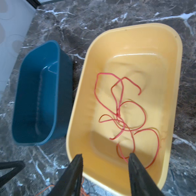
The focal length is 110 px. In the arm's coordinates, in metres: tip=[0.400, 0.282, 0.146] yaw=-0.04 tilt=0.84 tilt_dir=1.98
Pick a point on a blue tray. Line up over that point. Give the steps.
Blue tray: pixel (37, 91)
Going straight down, the gripper lands at: (134, 143)
Offset right in the picture ≈ -0.297 m
Offset up in the picture ≈ 0.135 m
Picture right, in the arm's axes = (cos(yaw), sin(yaw)) = (cos(-0.04), sin(-0.04)) = (0.999, -0.040)
Picture up, in the arm's axes = (-sin(yaw), cos(yaw)) = (0.040, 0.999)
Move = offset right · picture right + offset up · picture up = -0.297 · (0.999, -0.040) + 0.135 · (0.040, 0.999) = (-0.291, 0.147) m
New position = tip + move = (0.400, 0.282) + (-0.291, 0.147) = (0.109, 0.429) m
Distance to move = √((-0.291)² + 0.147²) = 0.326 m
Lined up to begin with (within 0.02 m)? 0.326 ≥ 0.02, so no
